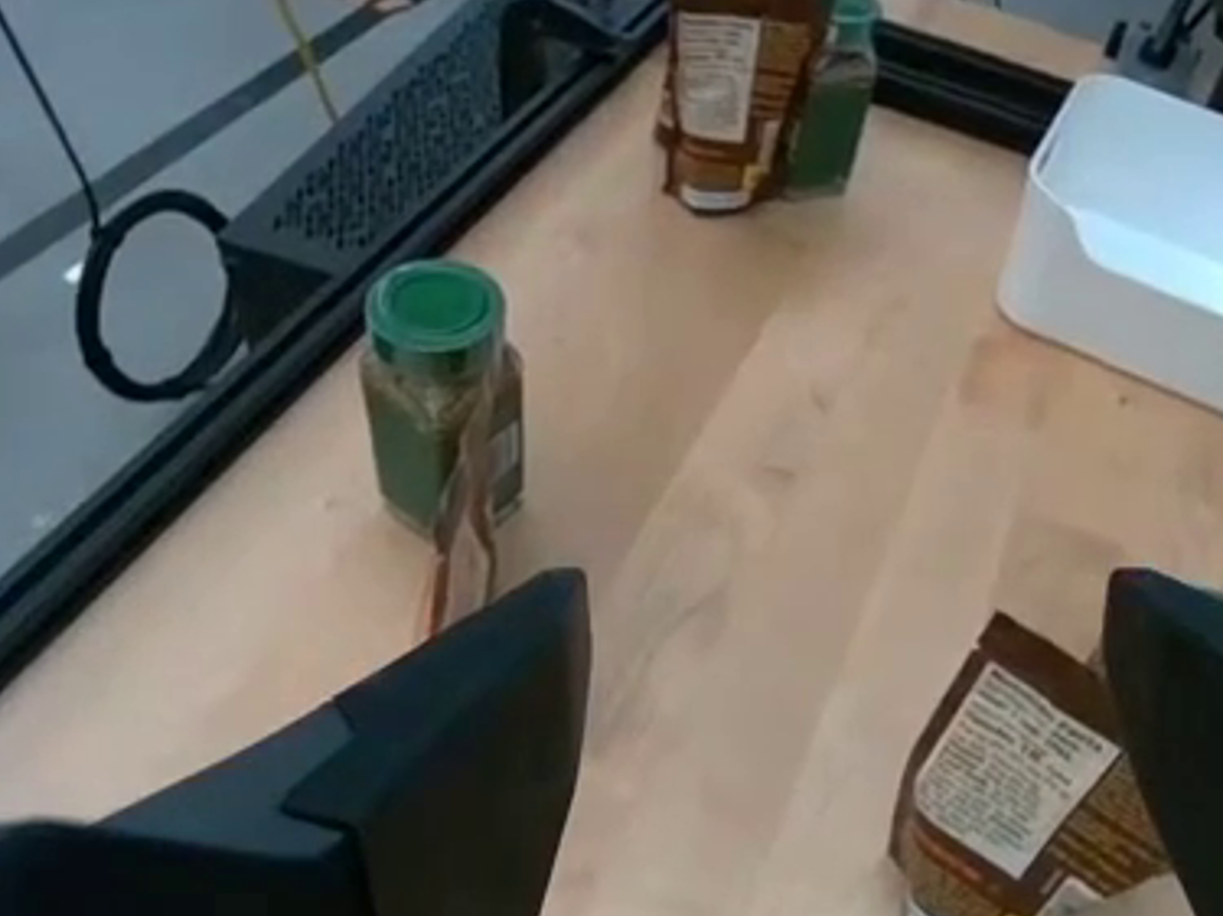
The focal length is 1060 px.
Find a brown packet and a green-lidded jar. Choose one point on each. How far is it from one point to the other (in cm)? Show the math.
Brown packet: pixel (1022, 832), depth ~ 29.6 cm
Green-lidded jar: pixel (435, 360), depth ~ 33.4 cm
Gap in the image plane ~ 22.2 cm
Depth gap = 33.4 - 29.6 = 3.8 cm
Straight-line distance = sqrt(gap in the image plane**2 + depth gap**2) = sqrt(22.2**2 + 3.8**2) = 22.5 cm
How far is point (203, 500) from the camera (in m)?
0.406
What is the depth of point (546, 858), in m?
0.092
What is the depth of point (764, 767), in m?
0.367
